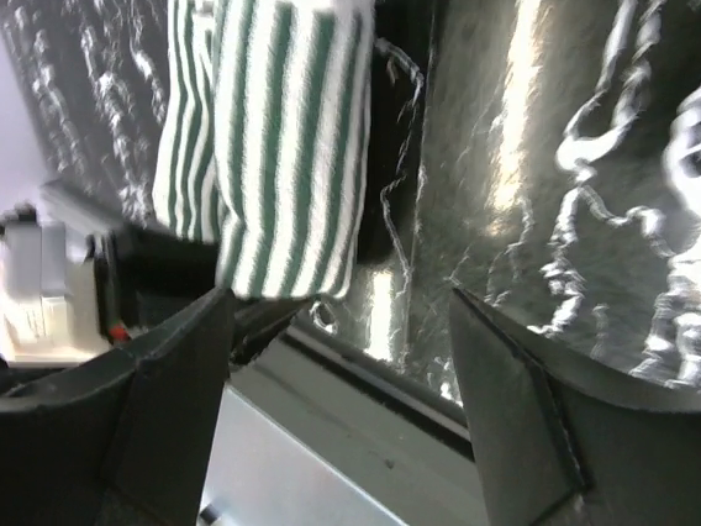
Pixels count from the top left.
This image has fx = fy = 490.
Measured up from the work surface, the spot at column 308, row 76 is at 6.0 centimeters.
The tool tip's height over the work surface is 11.9 centimeters.
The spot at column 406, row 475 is 0.0 centimeters above the work surface.
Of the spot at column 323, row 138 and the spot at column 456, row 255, the spot at column 456, row 255 is lower.
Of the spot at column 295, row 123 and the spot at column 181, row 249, the spot at column 181, row 249 is higher.
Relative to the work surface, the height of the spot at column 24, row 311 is 17.4 centimeters.
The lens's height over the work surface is 21.0 centimeters.
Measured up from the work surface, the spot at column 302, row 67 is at 6.2 centimeters.
